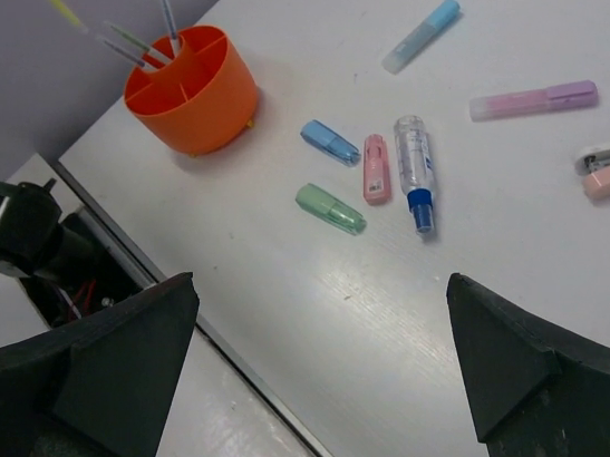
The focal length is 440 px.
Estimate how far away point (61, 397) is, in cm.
7.8
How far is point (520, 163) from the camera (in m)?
0.415
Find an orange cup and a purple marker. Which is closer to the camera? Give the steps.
Orange cup: pixel (197, 100), depth ≈ 48.5 cm
Purple marker: pixel (581, 93), depth ≈ 41.3 cm
Comparison: 41.3 < 48.5
Answer: purple marker
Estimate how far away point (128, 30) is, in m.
0.720
